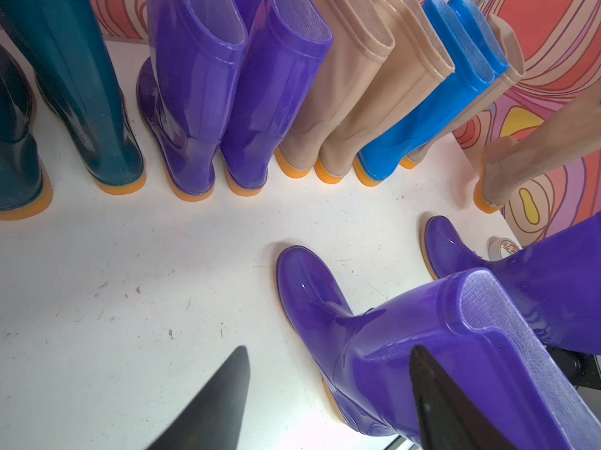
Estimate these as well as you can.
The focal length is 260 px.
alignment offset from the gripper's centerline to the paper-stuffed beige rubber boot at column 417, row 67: 4.1 in to the right, 3.7 in up
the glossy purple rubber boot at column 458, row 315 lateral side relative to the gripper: right
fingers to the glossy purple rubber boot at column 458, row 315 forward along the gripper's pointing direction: 1.9 in
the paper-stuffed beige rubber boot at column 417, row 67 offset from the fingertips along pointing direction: 11.3 in
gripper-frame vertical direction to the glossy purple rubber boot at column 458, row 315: down
